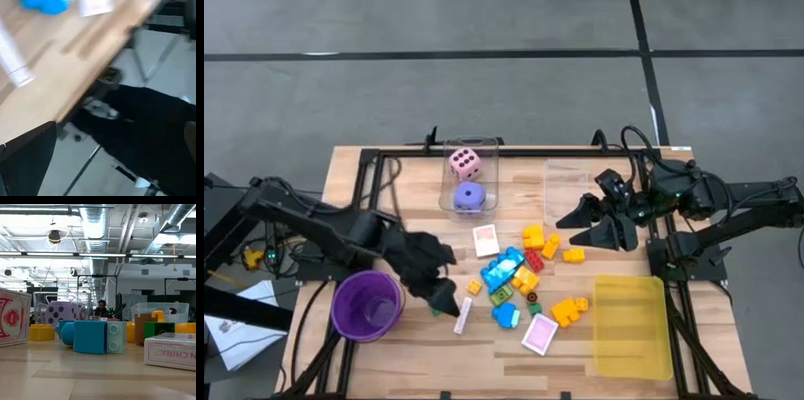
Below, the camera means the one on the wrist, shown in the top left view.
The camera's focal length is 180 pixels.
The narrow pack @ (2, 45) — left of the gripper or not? yes
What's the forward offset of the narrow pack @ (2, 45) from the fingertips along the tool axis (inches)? 4.7 in
